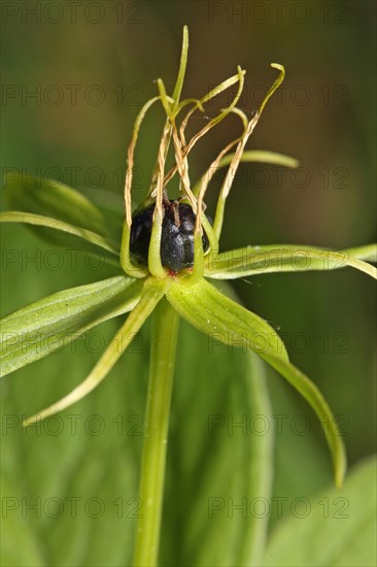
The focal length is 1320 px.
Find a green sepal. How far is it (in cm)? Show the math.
Pixel: (114, 346)
Edges: (28, 425), (166, 279)
Apparent size = sqrt((166 - 28)^2 + (425 - 279)^2) = 201 px
Real size ≈ 2.4 cm
Distance = focal length * real size / apparent size = 1320 * 2.4 / 201 = 15.8 cm
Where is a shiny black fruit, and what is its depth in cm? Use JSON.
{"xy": [169, 236], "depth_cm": 16.8}
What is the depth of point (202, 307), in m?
0.17
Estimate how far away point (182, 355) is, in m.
0.21
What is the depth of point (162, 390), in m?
0.17
